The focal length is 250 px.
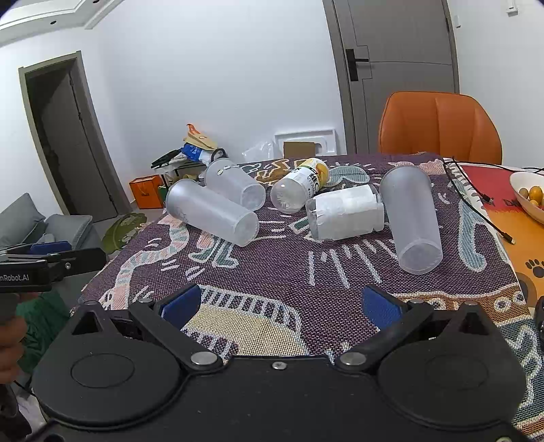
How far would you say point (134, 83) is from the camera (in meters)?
1.81

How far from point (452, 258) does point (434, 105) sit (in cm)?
70.1

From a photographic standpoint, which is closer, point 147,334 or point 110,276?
point 147,334

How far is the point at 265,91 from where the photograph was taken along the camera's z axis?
1.67 metres

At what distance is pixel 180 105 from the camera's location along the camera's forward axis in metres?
1.88

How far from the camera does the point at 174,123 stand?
198.7cm

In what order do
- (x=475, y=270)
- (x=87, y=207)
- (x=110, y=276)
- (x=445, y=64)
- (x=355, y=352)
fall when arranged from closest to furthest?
(x=355, y=352) < (x=475, y=270) < (x=110, y=276) < (x=445, y=64) < (x=87, y=207)

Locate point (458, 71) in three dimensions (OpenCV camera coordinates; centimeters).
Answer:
(119.0, -101.7, 113.3)

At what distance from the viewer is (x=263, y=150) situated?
69.52 inches

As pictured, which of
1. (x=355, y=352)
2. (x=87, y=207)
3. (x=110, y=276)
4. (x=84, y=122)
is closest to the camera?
(x=355, y=352)

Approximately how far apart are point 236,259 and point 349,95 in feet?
5.13

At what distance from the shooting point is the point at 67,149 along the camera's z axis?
6.734 feet

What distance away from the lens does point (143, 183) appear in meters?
2.30

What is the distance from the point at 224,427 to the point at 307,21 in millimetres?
1887

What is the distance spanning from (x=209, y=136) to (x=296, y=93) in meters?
0.82

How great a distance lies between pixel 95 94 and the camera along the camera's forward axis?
1.93 m

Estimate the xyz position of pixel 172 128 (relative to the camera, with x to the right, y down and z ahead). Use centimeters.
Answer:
(-95.3, -86.4, 202.0)

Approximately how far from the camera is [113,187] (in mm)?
2378

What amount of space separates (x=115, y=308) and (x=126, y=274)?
0.08 metres

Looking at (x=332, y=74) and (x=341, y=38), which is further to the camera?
(x=332, y=74)

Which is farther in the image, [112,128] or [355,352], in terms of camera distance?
[112,128]

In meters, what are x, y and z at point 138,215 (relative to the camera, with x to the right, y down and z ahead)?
(-1.489, -0.099, 2.396)

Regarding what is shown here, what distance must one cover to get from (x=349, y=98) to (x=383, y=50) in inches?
17.09
